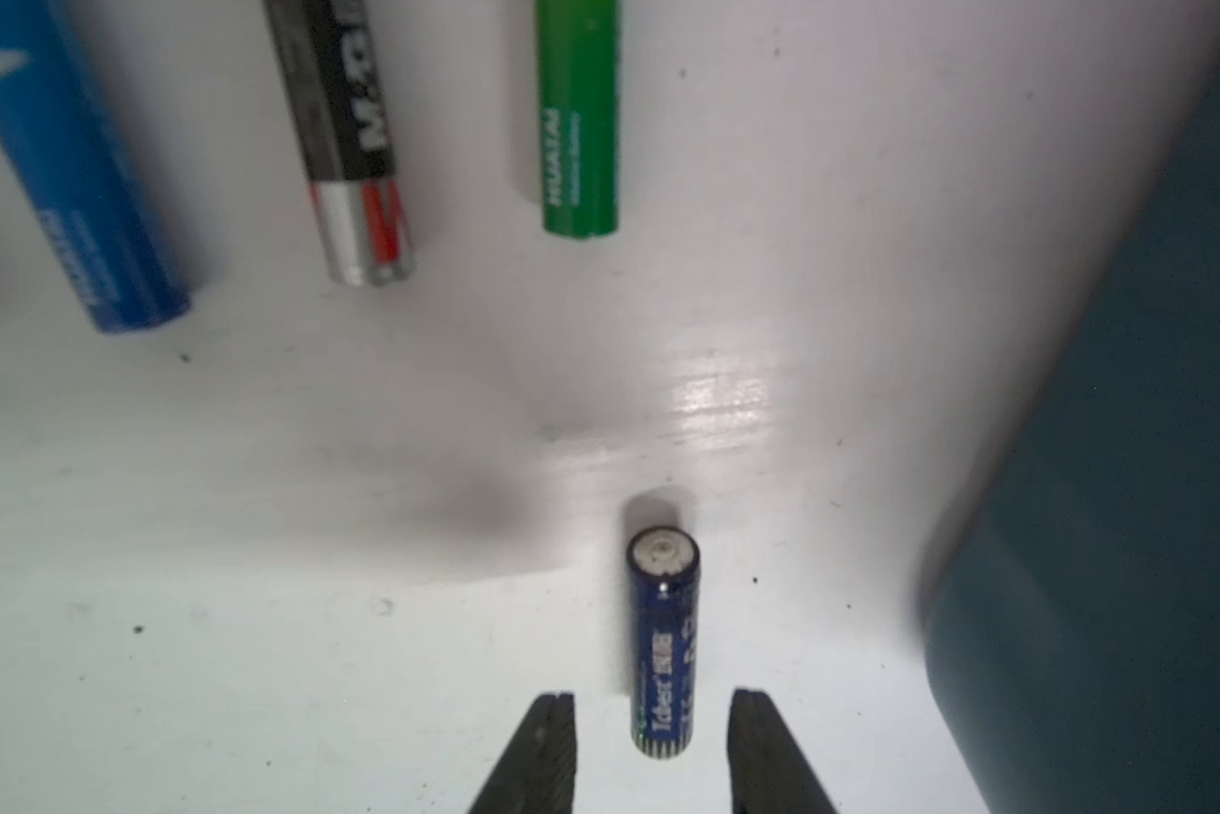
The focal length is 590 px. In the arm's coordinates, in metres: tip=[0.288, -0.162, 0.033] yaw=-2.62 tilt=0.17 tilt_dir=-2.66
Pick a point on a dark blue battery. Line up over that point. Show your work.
Dark blue battery: at (663, 642)
Where the gripper would land: (647, 646)
Error right in the image ≈ 0.003 m
Error up in the image ≈ 0.001 m
Image right, in the arm's axes = (cos(yaw), sin(yaw)) = (cos(-2.62), sin(-2.62)) = (-0.867, -0.498)
Image up, in the arm's axes = (-sin(yaw), cos(yaw)) = (0.498, -0.867)
Move = error right × image right + error up × image up = 0.003 × (-0.867, -0.498) + 0.001 × (0.498, -0.867) = (-0.002, -0.002) m
Goal = tip + move = (0.288, -0.162) + (-0.002, -0.002) = (0.286, -0.164) m
Distance to move = √((-0.002)² + (-0.002)²) = 0.003 m
Already lined up (within 0.02 m)? 0.003 < 0.02, so yes
